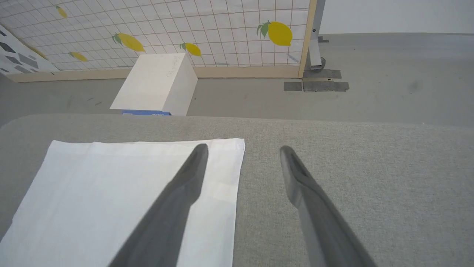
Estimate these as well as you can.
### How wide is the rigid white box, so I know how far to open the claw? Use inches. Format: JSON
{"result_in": 10.8}

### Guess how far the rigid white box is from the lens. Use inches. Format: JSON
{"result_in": 25.7}

